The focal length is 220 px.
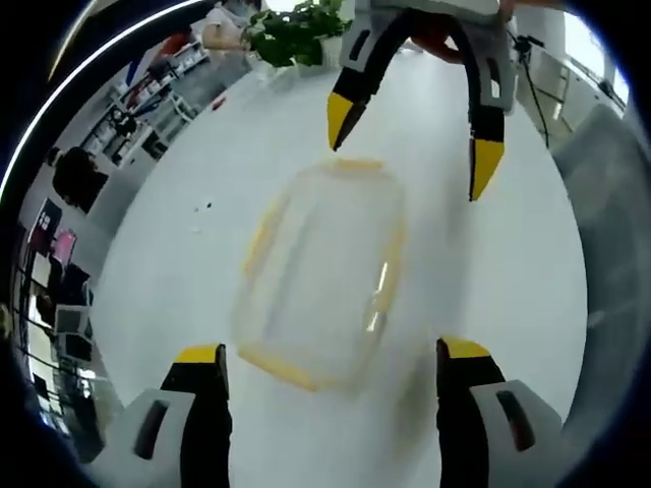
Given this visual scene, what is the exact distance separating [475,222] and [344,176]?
17.3 centimetres

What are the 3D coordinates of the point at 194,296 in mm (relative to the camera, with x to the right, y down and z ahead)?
(-191, 72, 254)

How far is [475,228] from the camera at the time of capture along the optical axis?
19.5 centimetres

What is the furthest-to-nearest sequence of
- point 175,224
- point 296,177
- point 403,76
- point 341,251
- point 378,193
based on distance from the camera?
point 403,76 > point 175,224 > point 296,177 > point 378,193 > point 341,251

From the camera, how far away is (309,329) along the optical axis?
7.76 inches

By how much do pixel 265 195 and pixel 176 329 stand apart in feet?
0.797

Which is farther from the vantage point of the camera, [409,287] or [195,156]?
[195,156]

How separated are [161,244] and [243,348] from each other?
30.5cm

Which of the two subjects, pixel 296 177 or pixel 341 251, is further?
pixel 296 177

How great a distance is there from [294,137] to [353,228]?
0.750 feet

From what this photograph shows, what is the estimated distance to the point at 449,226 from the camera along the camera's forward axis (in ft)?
0.676

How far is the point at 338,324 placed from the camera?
19.3 centimetres

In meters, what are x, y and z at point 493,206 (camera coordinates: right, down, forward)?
(0.192, -0.045, 0.198)

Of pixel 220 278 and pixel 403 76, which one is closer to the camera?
pixel 220 278

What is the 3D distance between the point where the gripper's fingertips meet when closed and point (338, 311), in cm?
7.6

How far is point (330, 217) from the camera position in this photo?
250 mm

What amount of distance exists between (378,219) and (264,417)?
249mm

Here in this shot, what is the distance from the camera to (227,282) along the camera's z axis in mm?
249

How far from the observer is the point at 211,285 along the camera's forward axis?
0.835 feet

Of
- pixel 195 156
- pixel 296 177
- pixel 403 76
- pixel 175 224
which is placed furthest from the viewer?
pixel 195 156

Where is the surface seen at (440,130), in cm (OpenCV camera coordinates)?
(17.3, -18.0, 27.3)

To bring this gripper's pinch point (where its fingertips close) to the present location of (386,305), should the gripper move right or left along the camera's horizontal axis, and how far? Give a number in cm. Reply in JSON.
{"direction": "right", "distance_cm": 5.3}

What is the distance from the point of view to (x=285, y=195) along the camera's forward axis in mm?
287

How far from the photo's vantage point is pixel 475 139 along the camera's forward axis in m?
0.101

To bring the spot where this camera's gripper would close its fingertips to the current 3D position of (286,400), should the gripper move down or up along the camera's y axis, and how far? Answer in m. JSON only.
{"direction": "down", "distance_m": 0.101}

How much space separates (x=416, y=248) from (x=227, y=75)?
1606 millimetres

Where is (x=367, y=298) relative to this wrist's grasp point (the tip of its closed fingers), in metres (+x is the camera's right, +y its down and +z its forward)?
(0.037, 0.000, 0.073)
